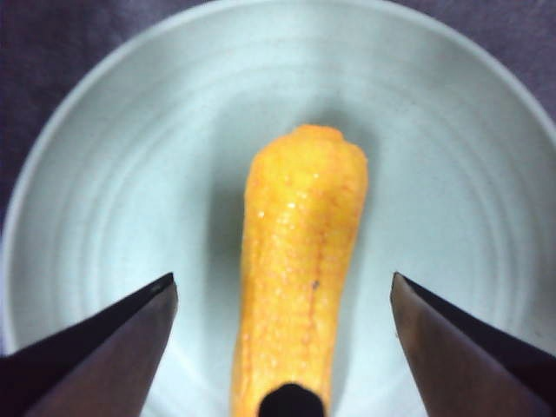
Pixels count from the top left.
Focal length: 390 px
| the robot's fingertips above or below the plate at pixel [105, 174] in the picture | Below. |
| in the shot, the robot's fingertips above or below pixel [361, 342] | Above. |
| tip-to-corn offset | Right 5 mm, up 15 mm, back 13 mm. |
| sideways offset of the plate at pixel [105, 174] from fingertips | Left 65 mm. |
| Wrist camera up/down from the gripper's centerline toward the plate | Up. |
